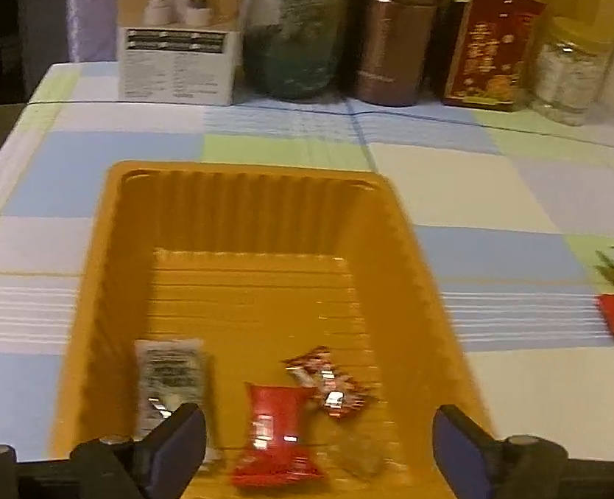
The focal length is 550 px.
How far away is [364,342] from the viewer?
37.8cm

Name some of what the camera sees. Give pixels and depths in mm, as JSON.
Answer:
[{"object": "red packet", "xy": [274, 438], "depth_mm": 279}, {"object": "small red-and-silver sweet", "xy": [331, 384], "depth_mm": 329}, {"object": "tray", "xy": [413, 286], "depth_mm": 344}, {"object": "silver packet", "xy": [170, 378], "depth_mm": 302}]

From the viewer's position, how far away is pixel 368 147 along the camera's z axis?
59.4 cm

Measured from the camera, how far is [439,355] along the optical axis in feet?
0.988

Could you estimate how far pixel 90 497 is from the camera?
0.076m

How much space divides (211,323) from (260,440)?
0.371 feet

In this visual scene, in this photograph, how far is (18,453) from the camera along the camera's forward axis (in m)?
0.270

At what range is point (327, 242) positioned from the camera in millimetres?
438

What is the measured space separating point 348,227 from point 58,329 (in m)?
0.231

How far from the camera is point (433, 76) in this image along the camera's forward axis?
71.4 cm

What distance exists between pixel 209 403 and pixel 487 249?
11.30 inches

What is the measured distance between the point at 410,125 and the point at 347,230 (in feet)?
0.880

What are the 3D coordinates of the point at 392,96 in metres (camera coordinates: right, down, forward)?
(0.106, -0.193, 0.672)

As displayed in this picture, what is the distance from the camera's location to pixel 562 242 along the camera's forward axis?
0.503m

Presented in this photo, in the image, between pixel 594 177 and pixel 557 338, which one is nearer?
pixel 557 338

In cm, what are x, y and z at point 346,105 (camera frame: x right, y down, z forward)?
(4.8, -17.8, 66.7)

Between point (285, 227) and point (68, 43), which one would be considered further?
point (68, 43)

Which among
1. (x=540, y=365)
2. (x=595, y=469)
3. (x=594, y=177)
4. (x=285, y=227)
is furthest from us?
(x=594, y=177)
